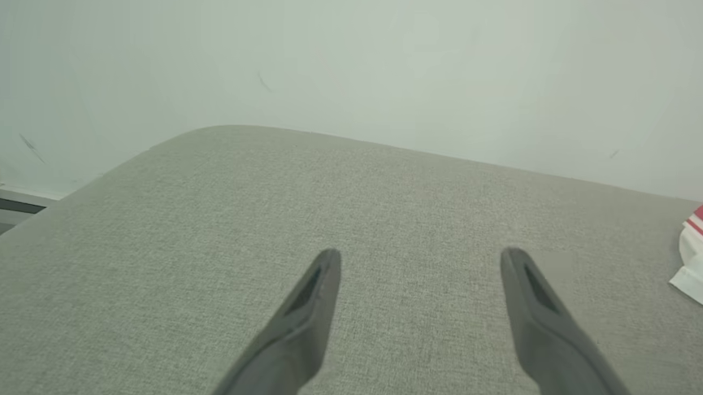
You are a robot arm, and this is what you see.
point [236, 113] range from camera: 73.2 centimeters.
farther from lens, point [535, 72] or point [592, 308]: Point [535, 72].
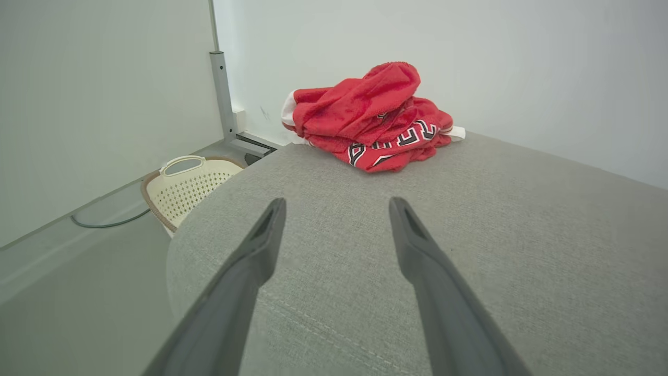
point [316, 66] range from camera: 77.5 centimeters.
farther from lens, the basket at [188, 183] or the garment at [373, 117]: The basket.
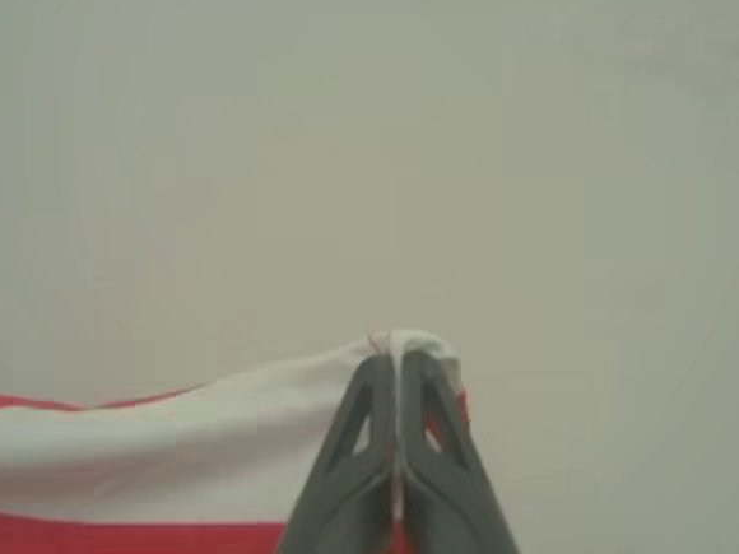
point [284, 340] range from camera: 34.7 centimeters.
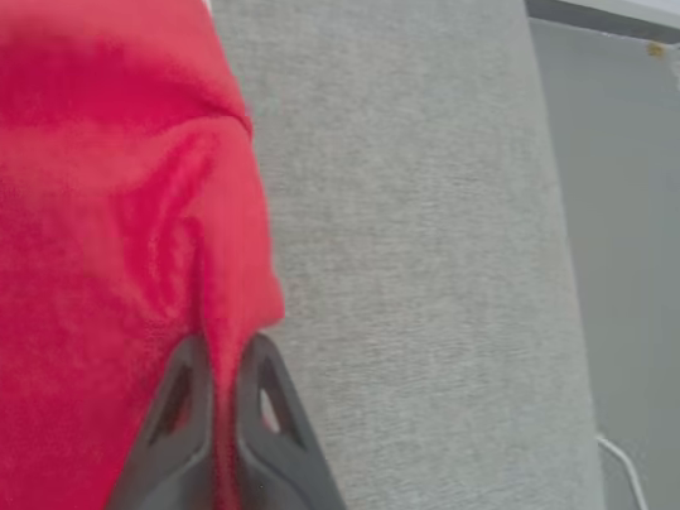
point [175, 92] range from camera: 14.1 centimeters.
